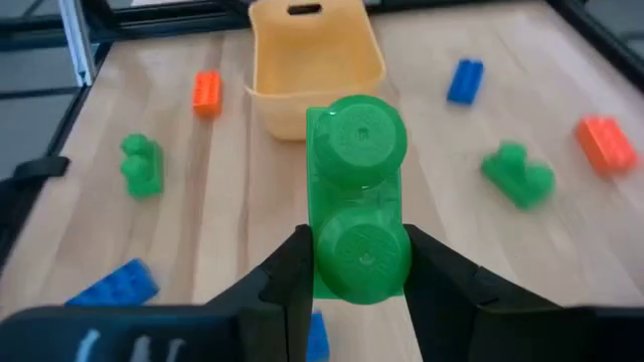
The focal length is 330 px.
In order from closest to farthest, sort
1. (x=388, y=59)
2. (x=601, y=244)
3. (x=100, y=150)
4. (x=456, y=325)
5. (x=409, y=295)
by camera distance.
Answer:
(x=456, y=325)
(x=409, y=295)
(x=601, y=244)
(x=100, y=150)
(x=388, y=59)

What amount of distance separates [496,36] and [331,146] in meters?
0.501

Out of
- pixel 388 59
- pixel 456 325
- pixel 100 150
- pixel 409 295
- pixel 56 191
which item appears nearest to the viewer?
pixel 456 325

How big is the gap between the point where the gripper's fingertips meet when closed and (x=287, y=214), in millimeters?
219

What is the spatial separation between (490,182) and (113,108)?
0.473 m

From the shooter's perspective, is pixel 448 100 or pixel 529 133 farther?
pixel 448 100

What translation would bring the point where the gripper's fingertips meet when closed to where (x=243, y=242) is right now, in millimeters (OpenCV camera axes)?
(-87, 39, 199)

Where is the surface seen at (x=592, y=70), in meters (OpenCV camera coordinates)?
(0.349, -0.145, 0.419)

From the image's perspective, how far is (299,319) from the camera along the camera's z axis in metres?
0.076

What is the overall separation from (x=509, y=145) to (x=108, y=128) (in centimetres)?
46.5

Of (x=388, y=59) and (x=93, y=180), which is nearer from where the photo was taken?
(x=93, y=180)

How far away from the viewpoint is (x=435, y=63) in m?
0.445

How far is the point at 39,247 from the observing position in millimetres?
318

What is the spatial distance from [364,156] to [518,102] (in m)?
0.390

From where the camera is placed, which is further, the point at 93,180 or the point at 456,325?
the point at 93,180

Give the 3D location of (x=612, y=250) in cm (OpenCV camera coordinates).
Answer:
(25.7, 6.1, 28.7)

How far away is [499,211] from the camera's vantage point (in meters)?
0.315

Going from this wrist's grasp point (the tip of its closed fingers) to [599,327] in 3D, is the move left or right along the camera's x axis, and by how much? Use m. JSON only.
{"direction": "right", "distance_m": 0.020}

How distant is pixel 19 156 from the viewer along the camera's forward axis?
388mm

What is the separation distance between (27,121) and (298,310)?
21.10 inches

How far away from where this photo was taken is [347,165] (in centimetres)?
9.1

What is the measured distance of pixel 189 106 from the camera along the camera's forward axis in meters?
0.424

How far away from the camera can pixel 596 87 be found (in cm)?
40.1

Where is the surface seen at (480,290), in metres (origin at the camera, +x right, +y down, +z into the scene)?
(0.030, 0.021, 0.063)

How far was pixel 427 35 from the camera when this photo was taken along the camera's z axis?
486mm

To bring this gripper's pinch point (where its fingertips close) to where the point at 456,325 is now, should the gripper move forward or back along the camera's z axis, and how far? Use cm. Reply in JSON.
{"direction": "back", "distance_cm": 4.3}

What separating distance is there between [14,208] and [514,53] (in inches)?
25.22
